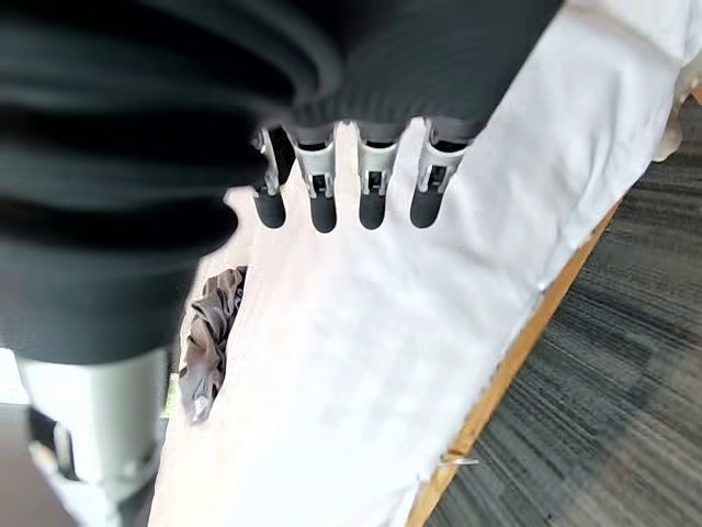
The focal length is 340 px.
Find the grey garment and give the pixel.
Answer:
[208, 335]

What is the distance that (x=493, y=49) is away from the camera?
61 mm

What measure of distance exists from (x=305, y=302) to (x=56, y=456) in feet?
0.743

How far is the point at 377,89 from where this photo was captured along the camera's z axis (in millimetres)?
70

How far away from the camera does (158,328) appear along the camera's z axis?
6.6 centimetres

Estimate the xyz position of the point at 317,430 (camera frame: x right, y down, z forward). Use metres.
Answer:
(-0.017, 0.156, 0.360)

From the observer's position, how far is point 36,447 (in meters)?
0.099

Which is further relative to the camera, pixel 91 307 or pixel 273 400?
pixel 273 400

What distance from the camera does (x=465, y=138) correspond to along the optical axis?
108mm

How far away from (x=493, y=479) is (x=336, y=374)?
0.611 meters

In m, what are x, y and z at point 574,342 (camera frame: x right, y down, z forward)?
(0.448, 0.112, 0.644)

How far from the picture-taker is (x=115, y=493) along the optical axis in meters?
0.101

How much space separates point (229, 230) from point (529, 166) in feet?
0.999

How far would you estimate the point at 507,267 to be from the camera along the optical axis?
1.078 feet

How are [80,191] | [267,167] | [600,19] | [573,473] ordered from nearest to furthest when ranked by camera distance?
[80,191], [267,167], [600,19], [573,473]

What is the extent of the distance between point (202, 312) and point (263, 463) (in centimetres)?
27.3

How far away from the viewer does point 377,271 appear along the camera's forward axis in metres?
0.305

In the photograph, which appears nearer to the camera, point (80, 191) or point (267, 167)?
point (80, 191)
